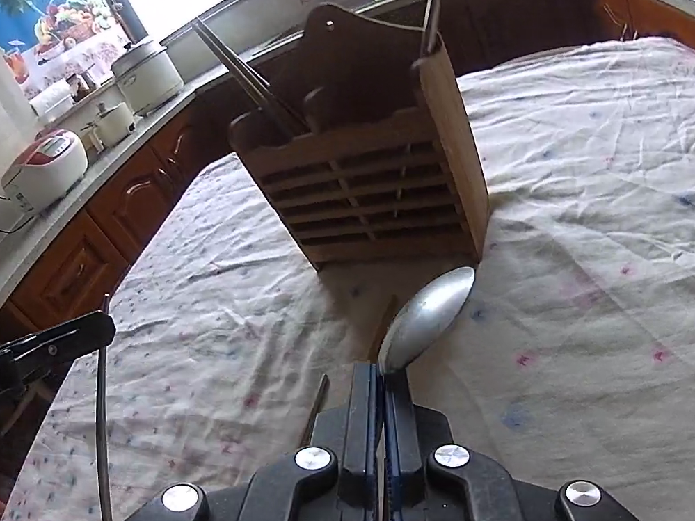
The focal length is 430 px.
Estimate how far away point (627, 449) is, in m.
0.156
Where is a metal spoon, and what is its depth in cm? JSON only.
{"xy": [428, 317], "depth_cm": 10.8}
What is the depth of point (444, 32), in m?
1.216
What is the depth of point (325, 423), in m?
0.096
